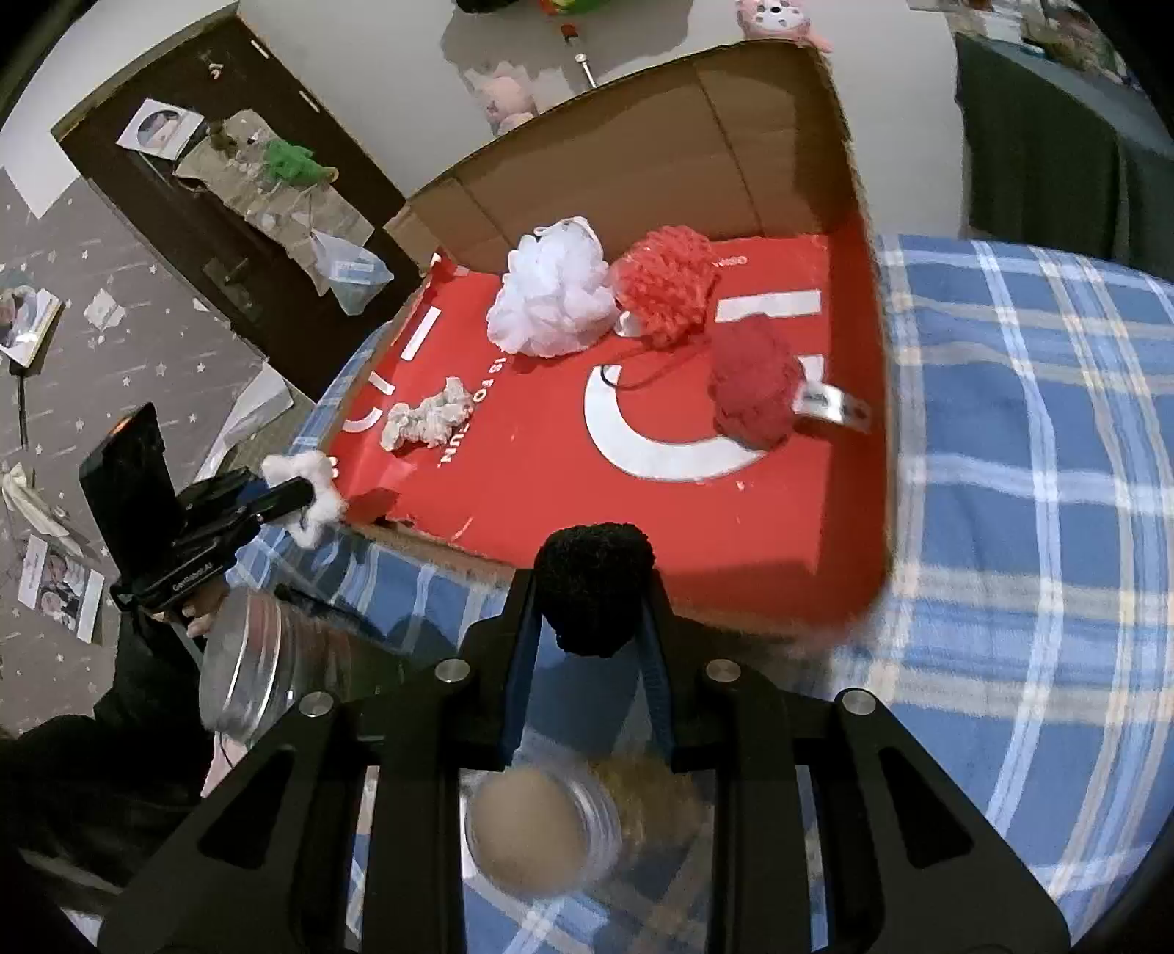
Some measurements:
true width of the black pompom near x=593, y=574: 1.0 in.
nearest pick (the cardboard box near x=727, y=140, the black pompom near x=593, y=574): The black pompom.
